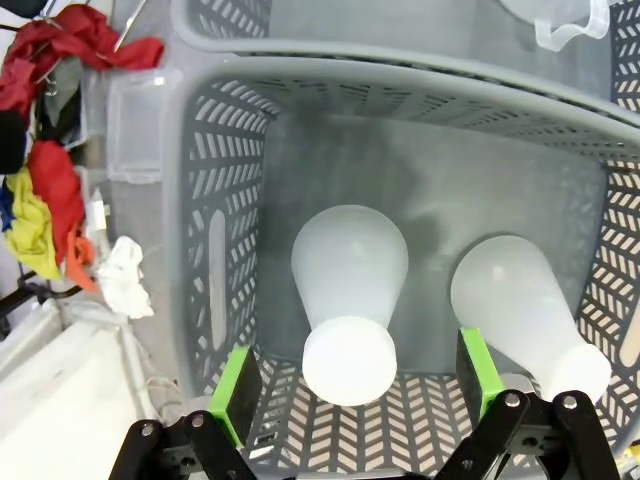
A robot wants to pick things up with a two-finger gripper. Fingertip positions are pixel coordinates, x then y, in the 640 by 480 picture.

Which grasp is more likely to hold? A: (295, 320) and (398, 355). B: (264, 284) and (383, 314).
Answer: A

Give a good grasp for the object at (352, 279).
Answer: [[296, 305], [409, 340]]

